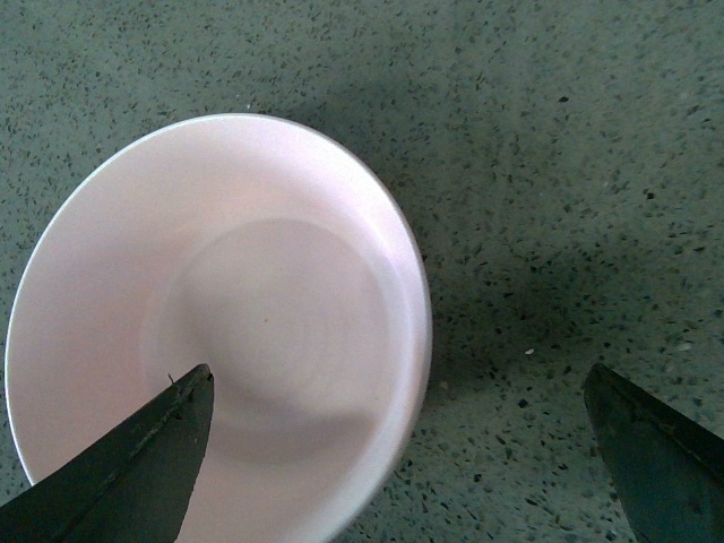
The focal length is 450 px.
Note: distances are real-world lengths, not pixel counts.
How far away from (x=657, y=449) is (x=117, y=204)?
15.3cm

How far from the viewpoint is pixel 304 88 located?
6.93 inches

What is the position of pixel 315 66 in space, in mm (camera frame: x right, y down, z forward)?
(-19, -83, 178)

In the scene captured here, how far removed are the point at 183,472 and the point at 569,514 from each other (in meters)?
0.104

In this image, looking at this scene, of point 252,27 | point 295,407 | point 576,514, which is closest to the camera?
point 576,514

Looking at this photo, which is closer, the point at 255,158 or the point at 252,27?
the point at 255,158

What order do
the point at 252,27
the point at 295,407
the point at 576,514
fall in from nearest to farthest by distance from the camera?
the point at 576,514 → the point at 295,407 → the point at 252,27

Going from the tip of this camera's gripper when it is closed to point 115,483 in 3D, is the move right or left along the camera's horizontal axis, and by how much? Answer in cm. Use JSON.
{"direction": "left", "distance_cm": 4.4}

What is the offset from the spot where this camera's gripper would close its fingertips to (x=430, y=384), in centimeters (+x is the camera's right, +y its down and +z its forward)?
(1.3, 1.1, 4.1)

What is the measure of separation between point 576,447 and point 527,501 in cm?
2.1

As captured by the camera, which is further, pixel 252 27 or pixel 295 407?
pixel 252 27

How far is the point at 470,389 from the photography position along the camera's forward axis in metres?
0.138

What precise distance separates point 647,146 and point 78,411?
0.651 feet

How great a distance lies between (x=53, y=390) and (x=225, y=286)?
6.1 cm

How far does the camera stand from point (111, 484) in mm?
64

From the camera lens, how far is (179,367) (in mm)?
159

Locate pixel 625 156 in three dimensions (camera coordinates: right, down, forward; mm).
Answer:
(85, -39, 144)

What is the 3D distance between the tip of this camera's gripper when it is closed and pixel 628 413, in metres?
0.046

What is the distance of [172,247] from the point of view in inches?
6.32

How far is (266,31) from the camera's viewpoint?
18.7 cm

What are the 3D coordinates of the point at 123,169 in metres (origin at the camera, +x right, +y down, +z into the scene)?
(-0.072, -0.033, 0.136)

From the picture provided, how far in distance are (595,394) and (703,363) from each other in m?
0.054

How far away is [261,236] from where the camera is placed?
16.4 centimetres

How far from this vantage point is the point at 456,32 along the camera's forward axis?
16.7 cm

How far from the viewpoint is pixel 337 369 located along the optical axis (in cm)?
14.7

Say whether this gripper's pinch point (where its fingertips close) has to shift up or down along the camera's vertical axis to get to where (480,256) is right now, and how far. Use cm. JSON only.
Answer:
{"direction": "up", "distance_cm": 2.9}

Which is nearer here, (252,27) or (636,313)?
(636,313)
